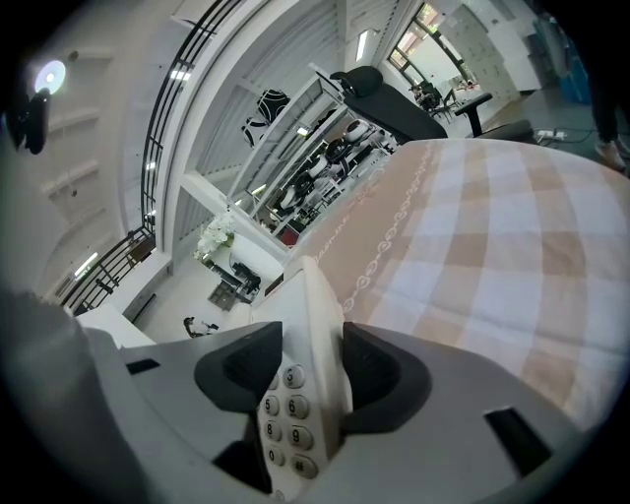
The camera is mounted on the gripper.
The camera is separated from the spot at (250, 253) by 0.42 m.
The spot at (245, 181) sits 1.96 m from the camera.
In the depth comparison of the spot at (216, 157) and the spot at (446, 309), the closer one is the spot at (446, 309).
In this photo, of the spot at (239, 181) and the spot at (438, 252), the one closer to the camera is the spot at (438, 252).
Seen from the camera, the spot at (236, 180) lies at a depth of 1.67 m.
